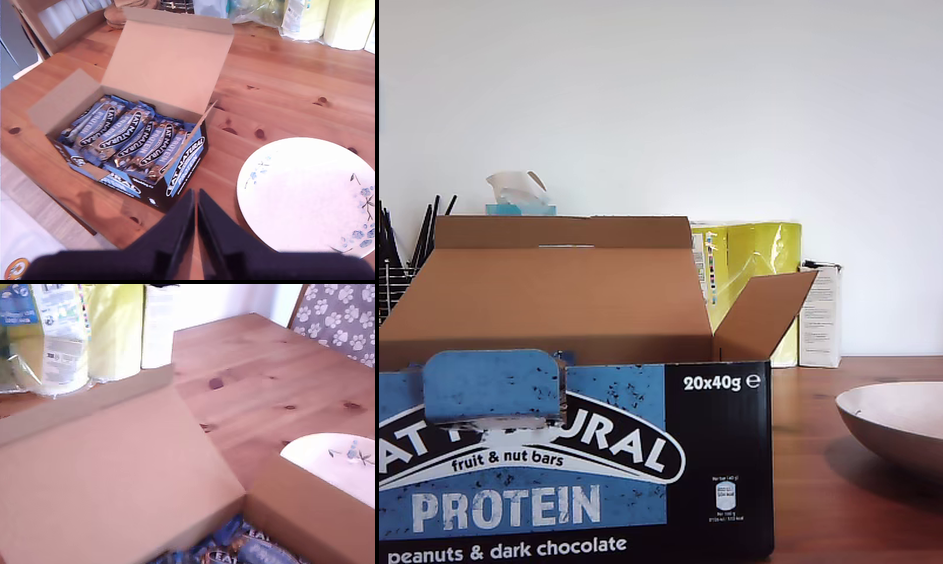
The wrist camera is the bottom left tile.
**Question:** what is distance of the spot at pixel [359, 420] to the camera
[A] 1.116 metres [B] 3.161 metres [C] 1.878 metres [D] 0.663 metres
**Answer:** D

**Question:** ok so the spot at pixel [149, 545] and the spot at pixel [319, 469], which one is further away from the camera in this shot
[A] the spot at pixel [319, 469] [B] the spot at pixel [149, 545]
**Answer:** A

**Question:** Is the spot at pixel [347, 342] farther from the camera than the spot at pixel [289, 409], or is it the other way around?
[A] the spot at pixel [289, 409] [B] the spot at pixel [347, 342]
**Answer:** B

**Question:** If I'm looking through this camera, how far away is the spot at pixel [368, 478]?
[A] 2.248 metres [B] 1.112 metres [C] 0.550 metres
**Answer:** C

